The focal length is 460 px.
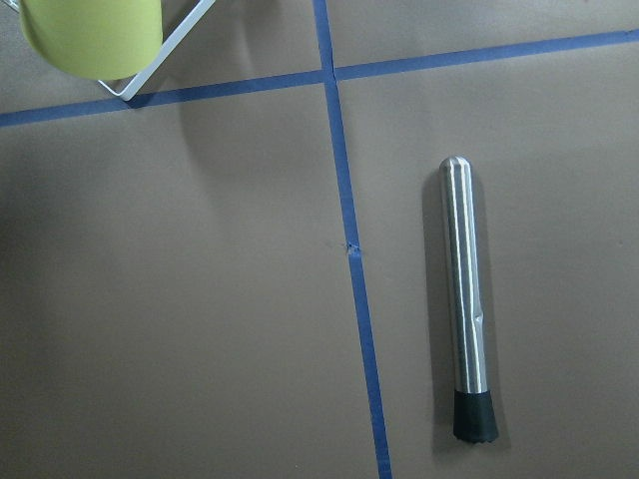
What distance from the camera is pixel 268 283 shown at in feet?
1.164

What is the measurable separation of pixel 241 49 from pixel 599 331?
352mm

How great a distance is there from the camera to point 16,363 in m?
0.350

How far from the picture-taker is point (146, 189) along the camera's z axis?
0.352 metres

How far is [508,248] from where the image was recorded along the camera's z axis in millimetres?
359

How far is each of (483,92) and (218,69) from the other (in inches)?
8.02

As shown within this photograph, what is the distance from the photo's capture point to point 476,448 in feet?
1.180

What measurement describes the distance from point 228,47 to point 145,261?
174 millimetres

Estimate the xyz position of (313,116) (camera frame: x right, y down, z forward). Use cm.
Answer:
(-0.5, -9.6, 35.4)

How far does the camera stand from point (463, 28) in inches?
14.02

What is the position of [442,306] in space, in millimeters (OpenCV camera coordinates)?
(95, 50, 358)

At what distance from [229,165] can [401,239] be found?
0.143 m

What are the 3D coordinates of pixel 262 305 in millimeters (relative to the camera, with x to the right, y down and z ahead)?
(-44, 49, 355)

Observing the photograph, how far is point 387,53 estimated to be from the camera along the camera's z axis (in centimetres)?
35.5

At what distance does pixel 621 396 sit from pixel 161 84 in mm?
430

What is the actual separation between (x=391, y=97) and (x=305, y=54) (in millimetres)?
74

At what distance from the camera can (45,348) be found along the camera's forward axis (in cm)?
35.1

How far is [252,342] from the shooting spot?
13.97 inches
